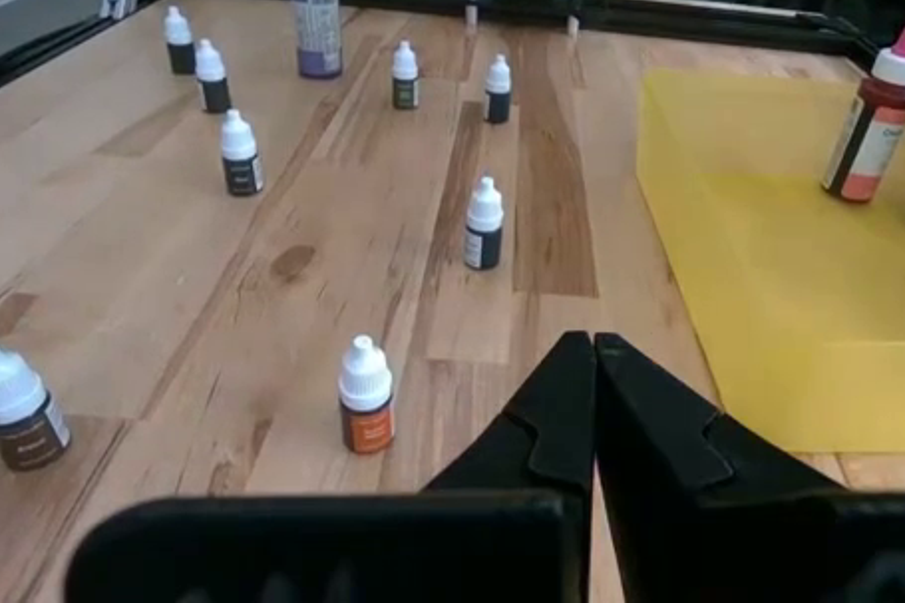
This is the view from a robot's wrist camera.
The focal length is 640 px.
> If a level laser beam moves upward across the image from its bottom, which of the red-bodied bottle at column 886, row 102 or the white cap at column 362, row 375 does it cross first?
The white cap
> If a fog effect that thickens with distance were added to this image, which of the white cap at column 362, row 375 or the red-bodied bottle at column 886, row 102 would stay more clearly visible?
The white cap
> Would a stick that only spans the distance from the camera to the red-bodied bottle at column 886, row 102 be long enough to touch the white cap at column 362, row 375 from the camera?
Yes
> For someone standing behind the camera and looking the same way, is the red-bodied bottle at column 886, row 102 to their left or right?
Right
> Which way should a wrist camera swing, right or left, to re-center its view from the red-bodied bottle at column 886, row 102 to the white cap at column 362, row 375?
Left
